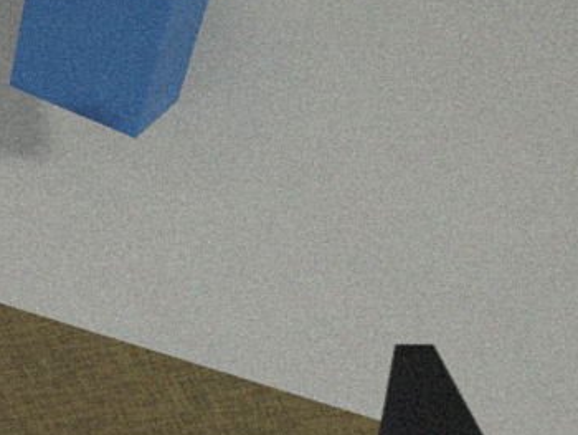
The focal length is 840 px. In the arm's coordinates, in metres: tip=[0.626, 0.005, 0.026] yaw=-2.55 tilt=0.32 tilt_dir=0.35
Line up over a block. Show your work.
Block: at (108, 28)
Going straight down, the gripper lands at: (278, 143)
Offset right in the picture: about -0.034 m
Offset up in the picture: about 0.035 m
Picture right, in the arm's axes = (cos(yaw), sin(yaw)) = (cos(-2.55), sin(-2.55)) = (-0.830, -0.558)
Picture up, in the arm's axes = (-sin(yaw), cos(yaw)) = (0.558, -0.830)
Move = offset right * picture right + offset up * picture up = -0.034 * (-0.830, -0.558) + 0.035 * (0.558, -0.830) = (0.048, -0.010) m
Goal = tip + move = (0.626, 0.005) + (0.048, -0.010) = (0.674, -0.005) m
Distance to move = sqrt(0.048^2 + (-0.010)^2) = 0.049 m
Lined up to begin with (within 0.02 m)? 0.049 >= 0.02, so no
